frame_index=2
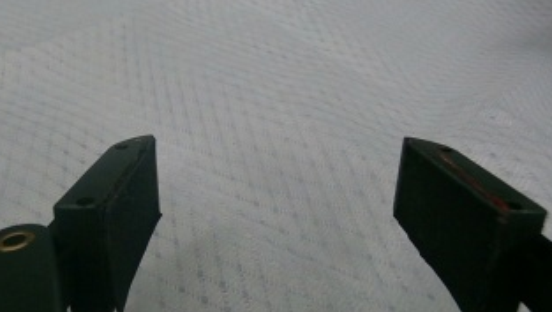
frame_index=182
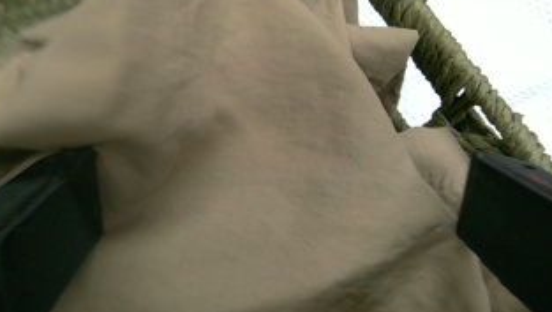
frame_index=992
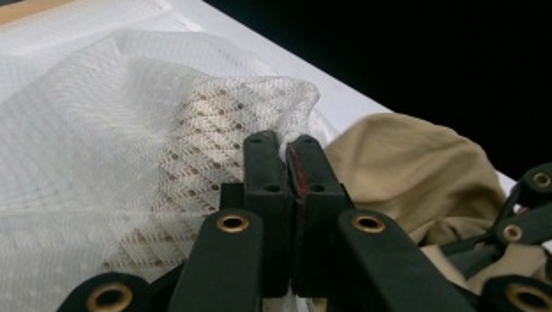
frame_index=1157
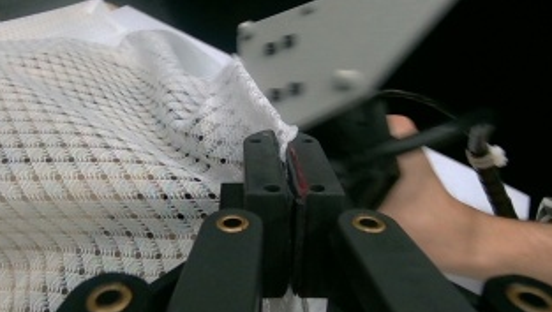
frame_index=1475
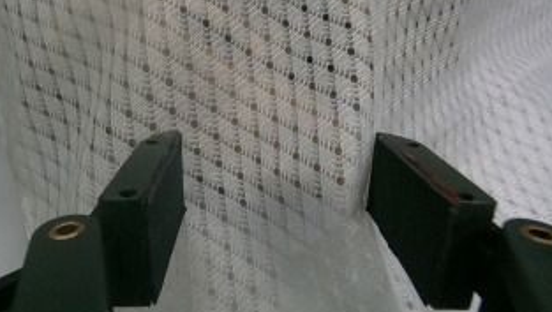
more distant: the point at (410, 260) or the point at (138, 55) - The point at (138, 55)
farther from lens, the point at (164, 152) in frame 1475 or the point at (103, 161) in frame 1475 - The point at (103, 161) in frame 1475
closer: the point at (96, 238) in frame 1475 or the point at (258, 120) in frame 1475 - The point at (96, 238) in frame 1475
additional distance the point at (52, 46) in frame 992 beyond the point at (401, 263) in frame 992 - 0.25m
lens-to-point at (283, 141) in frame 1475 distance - 0.10m
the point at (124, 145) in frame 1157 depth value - 0.14m
